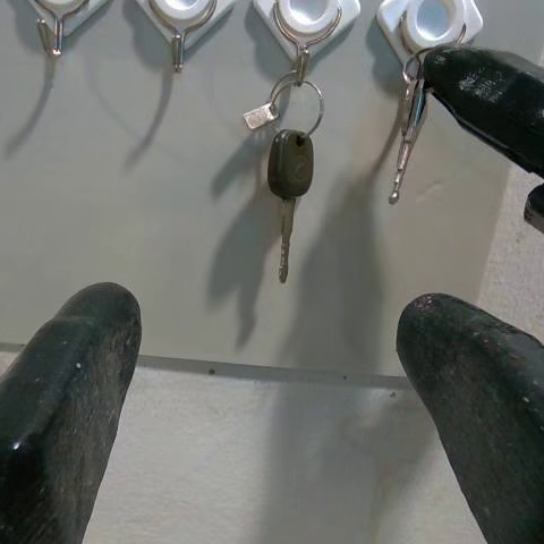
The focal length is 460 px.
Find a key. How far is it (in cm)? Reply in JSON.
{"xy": [291, 152], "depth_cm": 22.5}
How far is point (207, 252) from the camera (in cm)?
25.9
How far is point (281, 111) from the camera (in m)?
0.239
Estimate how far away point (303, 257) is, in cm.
26.0
